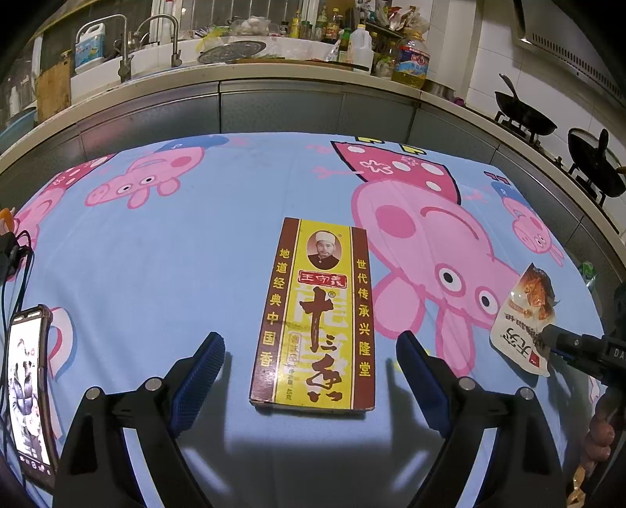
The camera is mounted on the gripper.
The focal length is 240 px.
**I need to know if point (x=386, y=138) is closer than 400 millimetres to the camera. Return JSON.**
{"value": false}

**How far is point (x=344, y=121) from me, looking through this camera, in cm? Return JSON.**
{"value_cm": 68.4}

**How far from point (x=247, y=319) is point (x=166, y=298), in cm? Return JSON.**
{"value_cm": 6.0}

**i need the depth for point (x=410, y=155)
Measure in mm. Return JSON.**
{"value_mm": 355}

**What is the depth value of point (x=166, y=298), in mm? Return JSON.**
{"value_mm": 141}

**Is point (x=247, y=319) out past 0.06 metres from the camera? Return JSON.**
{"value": true}

